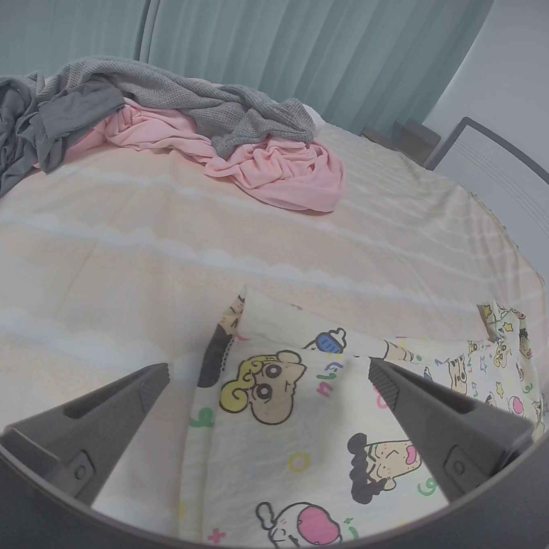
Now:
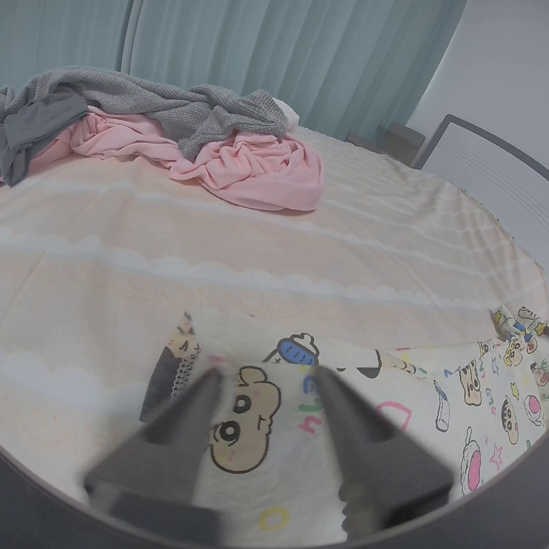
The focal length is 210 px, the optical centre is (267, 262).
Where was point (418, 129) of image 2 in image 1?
[434, 128]
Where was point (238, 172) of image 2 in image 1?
[270, 174]
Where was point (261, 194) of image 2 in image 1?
[289, 196]
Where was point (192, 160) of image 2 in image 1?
[226, 159]
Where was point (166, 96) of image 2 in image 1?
[201, 94]
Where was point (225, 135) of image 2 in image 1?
[259, 139]
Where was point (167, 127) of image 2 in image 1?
[201, 125]
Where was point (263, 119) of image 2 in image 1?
[295, 127]
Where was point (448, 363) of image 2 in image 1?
[439, 354]
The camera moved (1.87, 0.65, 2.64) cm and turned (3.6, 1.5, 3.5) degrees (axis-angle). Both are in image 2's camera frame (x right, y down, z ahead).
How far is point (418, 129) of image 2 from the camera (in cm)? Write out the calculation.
Same point in image 1: (434, 128)
Lens distortion: too large to triangulate
Depth by eye ≈ 107.0 cm
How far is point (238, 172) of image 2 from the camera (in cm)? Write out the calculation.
Same point in image 1: (270, 174)
Lens distortion: small
Without the rotation = (270, 174) rotated by (-3.6, -1.5, -3.5) degrees = (260, 189)
Disparity in x = 260 - 238 = 22 px
Pixels from centre = 260 - 267 = -7 px
Depth = (focal length · move right - pixels from centre · move ahead) / disparity = (210 · 1.87 - (-7) · 2.64) / 22 = (392.7 - (-18.48)) / 22 = 411.18 / 22 = 18.7 cm
